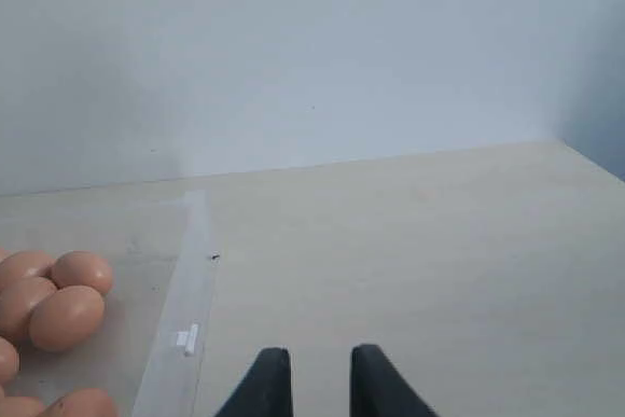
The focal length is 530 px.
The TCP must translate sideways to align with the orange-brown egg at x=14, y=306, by 8.9 inches left.
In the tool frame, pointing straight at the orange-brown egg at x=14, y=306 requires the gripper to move down.
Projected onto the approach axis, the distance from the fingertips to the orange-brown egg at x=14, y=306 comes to 10.5 inches.
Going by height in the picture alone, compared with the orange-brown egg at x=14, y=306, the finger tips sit lower.
